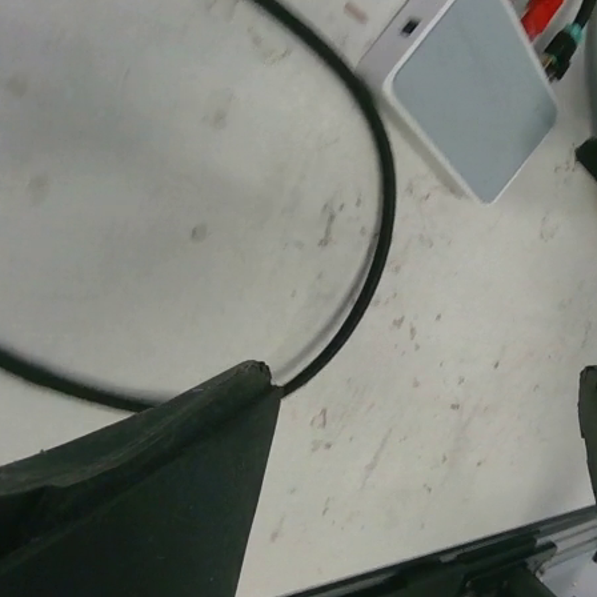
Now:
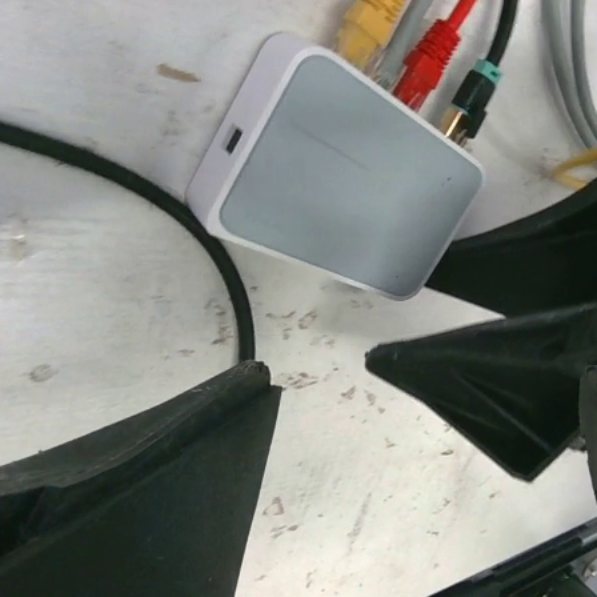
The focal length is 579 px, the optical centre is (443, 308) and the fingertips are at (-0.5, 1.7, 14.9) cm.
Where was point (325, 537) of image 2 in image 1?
[349, 464]
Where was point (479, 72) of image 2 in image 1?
[567, 33]
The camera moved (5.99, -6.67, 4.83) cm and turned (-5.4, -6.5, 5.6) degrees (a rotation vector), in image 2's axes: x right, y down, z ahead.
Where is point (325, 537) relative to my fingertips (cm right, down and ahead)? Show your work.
In image 1: (349, 464)
Lens distortion: small
Without the rotation = (349, 464) rotated by (5.4, 6.5, -5.6) degrees = (429, 410)
Shift in y = 410 - 537 = -127 px
Pixels from centre = 410 - 308 = 102 px
Depth = (focal length * move down - pixels from centre * move ahead) / shift = (579 * (-6.67) - 102 * 4.83) / (-127) = (-3861.93 - 492.66) / (-127) = -4354.59 / (-127) = 34.3 cm
Right of the camera = (x - centre x) * depth / focal length = (325 - 443) * 34.3 / 579 = -7.0 cm
Down from the camera = (y - centre y) * depth / focal length = (537 - 308) * 34.3 / 579 = 13.6 cm
From the fingertips = (right, down, depth) - fingertips = (-7.0, 13.6, 34.3) - (-0.5, 1.7, 14.9) = (-6.5, 11.9, 19.4) cm
Would the fingertips close on that exact spot? no
